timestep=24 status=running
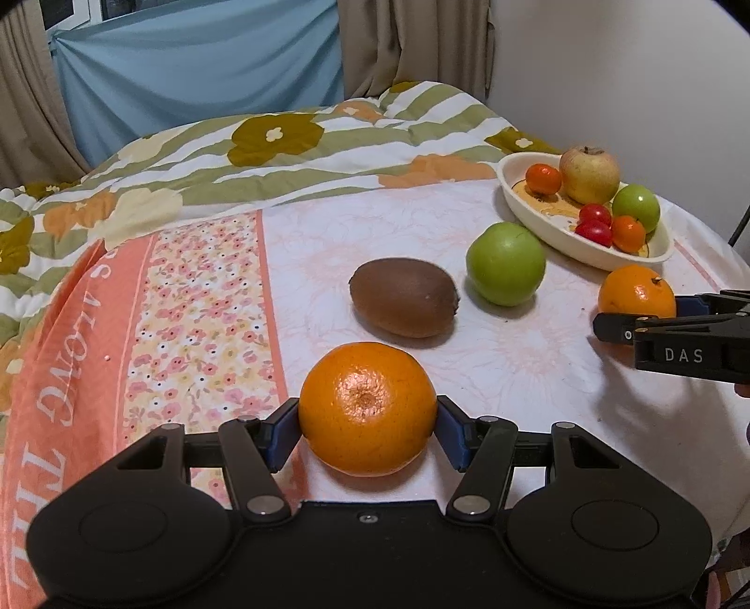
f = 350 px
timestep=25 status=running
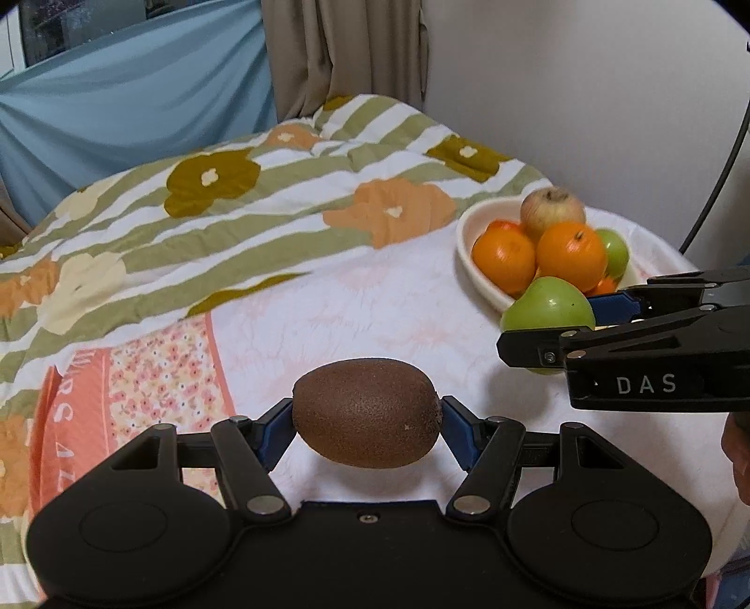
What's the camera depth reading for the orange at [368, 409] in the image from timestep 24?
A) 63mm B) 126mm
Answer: B)
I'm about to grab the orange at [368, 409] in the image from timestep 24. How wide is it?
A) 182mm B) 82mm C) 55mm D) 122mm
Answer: C)
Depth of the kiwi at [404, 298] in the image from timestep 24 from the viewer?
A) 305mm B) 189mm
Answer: B)
